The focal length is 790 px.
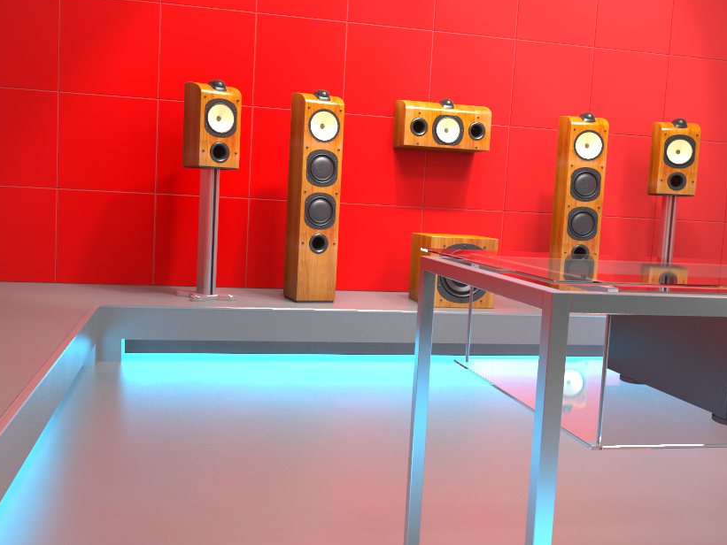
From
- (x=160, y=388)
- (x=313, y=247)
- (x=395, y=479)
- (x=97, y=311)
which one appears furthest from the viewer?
(x=313, y=247)

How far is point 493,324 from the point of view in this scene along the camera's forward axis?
3869mm

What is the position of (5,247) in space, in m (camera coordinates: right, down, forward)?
(-1.86, -0.13, 4.08)

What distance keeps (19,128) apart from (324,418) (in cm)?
242

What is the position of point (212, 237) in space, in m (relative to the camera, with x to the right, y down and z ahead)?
(-0.74, -0.17, 3.84)

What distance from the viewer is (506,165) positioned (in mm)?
4636

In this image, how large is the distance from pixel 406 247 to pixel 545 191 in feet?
3.02

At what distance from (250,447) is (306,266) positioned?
1.57 m

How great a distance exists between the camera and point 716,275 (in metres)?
1.16

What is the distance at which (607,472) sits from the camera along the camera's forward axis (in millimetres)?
2348

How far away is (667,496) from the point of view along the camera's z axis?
2176 mm

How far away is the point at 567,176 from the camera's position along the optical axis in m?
4.18

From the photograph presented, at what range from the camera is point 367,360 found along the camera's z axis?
381 cm

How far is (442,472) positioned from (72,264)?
105 inches

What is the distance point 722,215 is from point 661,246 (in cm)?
86

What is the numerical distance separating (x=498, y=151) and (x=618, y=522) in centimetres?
296

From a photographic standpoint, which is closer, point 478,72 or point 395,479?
point 395,479

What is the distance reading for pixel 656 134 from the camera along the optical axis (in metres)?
4.38

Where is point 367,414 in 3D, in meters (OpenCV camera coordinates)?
(0.02, 0.52, 2.85)

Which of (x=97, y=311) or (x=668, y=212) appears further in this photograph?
(x=668, y=212)

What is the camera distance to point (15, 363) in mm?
2274

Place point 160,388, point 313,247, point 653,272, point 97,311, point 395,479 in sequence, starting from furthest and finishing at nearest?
point 313,247
point 97,311
point 160,388
point 395,479
point 653,272

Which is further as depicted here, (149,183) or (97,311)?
(149,183)
